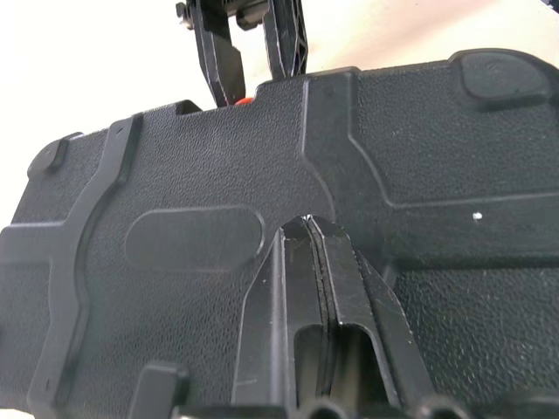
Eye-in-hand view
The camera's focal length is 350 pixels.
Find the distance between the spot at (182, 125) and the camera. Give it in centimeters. 16.3 centimeters
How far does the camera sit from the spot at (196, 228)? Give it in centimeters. 13.3 centimeters
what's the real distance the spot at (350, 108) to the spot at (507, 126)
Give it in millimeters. 52 millimeters
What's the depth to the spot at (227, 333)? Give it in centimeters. 11.2 centimeters
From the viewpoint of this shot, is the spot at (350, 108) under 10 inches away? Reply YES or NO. YES
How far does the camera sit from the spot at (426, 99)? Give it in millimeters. 122 millimeters
